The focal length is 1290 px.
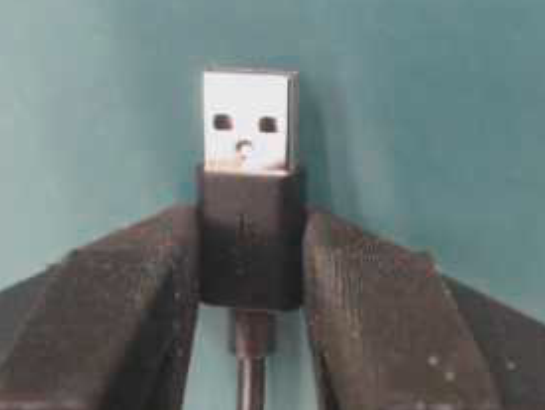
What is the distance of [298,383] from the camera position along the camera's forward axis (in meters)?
0.179

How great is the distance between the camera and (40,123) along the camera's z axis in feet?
0.535

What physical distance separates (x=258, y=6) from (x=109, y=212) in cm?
3.3

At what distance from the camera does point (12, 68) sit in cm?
16.1

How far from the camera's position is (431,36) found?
157mm

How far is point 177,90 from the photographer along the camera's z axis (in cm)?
16.1

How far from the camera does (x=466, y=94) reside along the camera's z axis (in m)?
0.158

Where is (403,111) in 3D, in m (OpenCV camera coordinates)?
(0.016, -0.011, 0.159)

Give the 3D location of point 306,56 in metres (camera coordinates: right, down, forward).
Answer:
(0.004, -0.018, 0.158)

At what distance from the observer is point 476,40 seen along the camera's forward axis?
0.156 meters

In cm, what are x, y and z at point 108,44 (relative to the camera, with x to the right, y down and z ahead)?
(-2.0, -2.0, 16.0)

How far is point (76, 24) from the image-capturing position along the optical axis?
0.523 feet

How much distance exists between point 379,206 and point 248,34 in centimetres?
2.7

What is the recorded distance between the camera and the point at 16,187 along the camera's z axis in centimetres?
16.6

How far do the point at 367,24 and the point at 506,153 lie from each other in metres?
0.023
